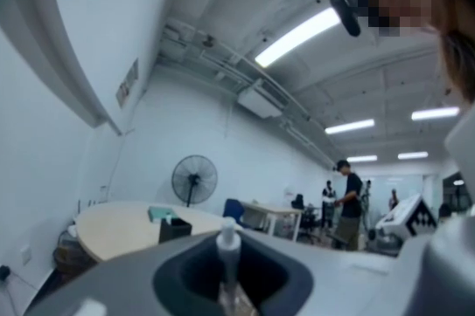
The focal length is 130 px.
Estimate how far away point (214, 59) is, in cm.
190.9
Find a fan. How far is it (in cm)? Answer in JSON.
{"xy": [194, 176], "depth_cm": 202.5}
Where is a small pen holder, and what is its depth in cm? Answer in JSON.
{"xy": [178, 229], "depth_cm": 40.8}
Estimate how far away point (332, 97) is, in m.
2.621
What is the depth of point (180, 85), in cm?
220.2
